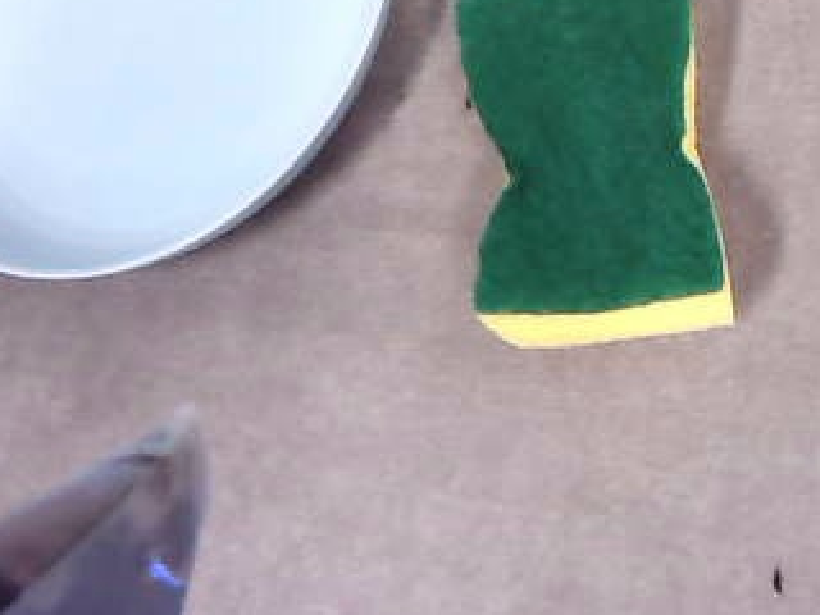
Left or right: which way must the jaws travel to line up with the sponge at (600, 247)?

Right

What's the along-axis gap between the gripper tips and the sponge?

Roughly 16.0 centimeters

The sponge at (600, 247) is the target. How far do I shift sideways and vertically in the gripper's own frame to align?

2.1 centimeters to the right / 4.1 centimeters down

